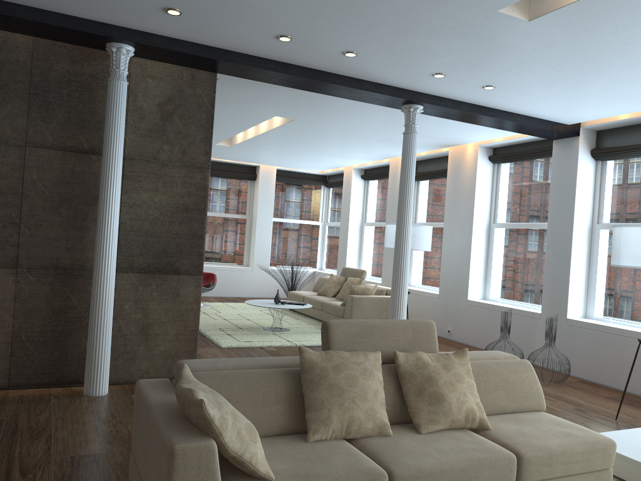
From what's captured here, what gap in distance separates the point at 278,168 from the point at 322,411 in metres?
10.3

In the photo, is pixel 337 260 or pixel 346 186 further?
pixel 337 260

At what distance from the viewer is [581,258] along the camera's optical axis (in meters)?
6.81

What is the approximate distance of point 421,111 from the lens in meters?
5.88

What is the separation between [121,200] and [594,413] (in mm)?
4698

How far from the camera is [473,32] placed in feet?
13.3

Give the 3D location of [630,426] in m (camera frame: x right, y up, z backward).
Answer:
(2.67, -1.60, -4.78)

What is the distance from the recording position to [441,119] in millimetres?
6868

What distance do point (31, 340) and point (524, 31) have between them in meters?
4.55

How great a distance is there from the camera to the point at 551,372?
21.0ft

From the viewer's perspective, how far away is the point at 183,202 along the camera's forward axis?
16.8 ft

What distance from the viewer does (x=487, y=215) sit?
27.8 ft

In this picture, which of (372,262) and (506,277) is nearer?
(506,277)

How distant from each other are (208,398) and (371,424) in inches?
39.5

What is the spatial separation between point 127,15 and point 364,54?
1.90m

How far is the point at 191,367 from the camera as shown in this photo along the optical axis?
2899mm

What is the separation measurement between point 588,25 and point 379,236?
7.72 metres

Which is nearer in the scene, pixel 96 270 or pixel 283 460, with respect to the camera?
pixel 283 460

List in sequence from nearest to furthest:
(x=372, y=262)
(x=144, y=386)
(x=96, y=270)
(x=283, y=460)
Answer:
(x=283, y=460), (x=144, y=386), (x=96, y=270), (x=372, y=262)

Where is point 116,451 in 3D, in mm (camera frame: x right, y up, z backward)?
(-1273, -1316, -3457)

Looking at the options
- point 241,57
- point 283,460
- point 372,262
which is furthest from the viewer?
point 372,262

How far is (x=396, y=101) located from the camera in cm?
576

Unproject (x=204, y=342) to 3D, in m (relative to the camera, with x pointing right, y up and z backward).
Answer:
(-1.49, -1.30, -7.11)
